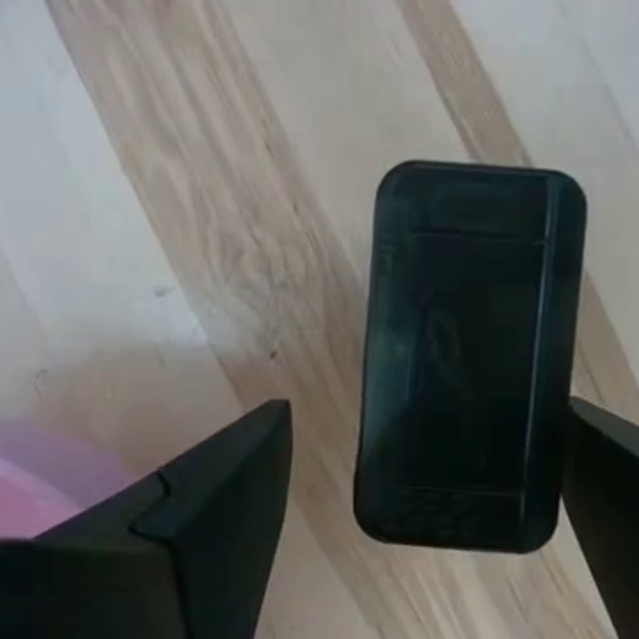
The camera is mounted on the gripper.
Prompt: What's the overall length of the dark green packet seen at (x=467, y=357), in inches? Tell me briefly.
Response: The object referred to as the dark green packet seen at (x=467, y=357) is roughly 2in long.

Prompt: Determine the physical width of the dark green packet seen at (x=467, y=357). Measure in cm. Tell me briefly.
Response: To grasp the dark green packet seen at (x=467, y=357), the gripper must open about 3cm.

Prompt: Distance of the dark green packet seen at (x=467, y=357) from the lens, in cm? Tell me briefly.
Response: Measured from the camera, the dark green packet seen at (x=467, y=357) is 8cm away.

